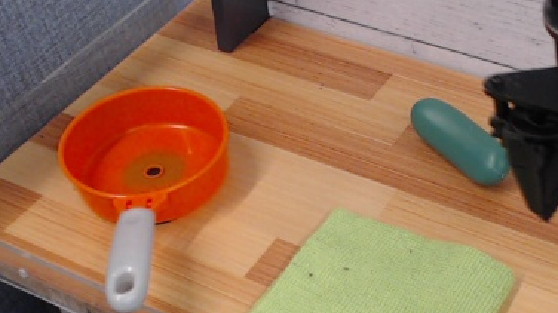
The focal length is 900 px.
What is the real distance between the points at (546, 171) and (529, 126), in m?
0.03
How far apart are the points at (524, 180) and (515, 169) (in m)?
0.007
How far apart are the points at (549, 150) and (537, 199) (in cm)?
2.3
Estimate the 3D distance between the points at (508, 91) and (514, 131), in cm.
1.7
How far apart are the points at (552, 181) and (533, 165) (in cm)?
2.5
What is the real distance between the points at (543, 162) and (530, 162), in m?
0.01
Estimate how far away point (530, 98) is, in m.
0.36
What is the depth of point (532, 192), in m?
0.40
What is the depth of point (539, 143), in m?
0.38
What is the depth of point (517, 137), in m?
0.37
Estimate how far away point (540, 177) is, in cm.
38.8
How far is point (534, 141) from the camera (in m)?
0.37
